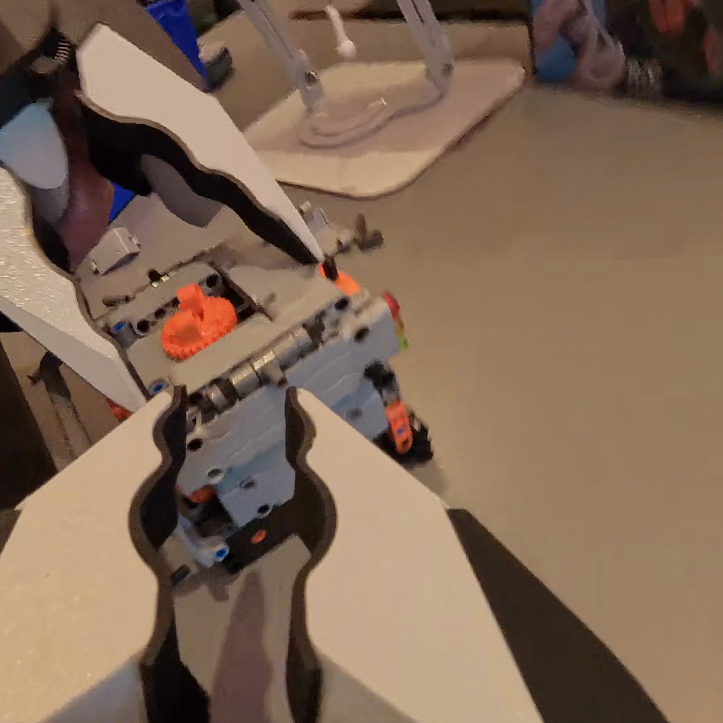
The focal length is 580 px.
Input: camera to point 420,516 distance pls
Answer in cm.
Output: 9.4cm
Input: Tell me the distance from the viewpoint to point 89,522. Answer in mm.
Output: 80mm
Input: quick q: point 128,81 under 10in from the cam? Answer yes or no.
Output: Yes
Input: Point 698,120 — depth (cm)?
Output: 39.4cm
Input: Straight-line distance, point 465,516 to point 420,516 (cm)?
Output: 0.7cm
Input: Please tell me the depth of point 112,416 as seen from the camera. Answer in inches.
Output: 13.3in
